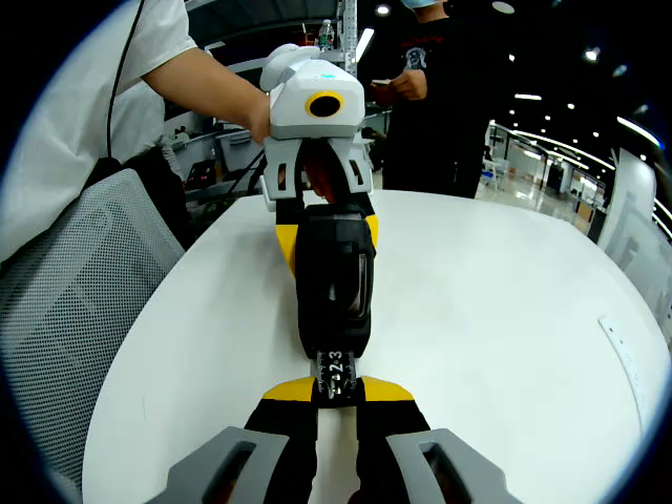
Operator: Give me the range from the camera to the spot at pixel (361, 320).
a) 303 millimeters
b) 140 millimeters
Robot: b) 140 millimeters
Operator: How far is the spot at pixel (454, 368) from where the picture was taken?
a) 144 millimeters
b) 244 millimeters
c) 50 millimeters
d) 85 millimeters
Robot: a) 144 millimeters
Operator: What's the range from the camera to the case @ (333, 278)?
a) 93 millimeters
b) 66 millimeters
c) 130 millimeters
d) 47 millimeters
Robot: c) 130 millimeters
Operator: quick check: the spot at pixel (201, 313) or the spot at pixel (480, 351) closer to cam?
a) the spot at pixel (480, 351)
b) the spot at pixel (201, 313)
Robot: a) the spot at pixel (480, 351)
Operator: Identify whichever of the spot at pixel (510, 344) and the spot at pixel (150, 239) lies farther from the camera.
a) the spot at pixel (150, 239)
b) the spot at pixel (510, 344)
Robot: a) the spot at pixel (150, 239)
Operator: Camera-to-spot at pixel (213, 424) range?
a) 200 millimeters
b) 102 millimeters
Robot: b) 102 millimeters
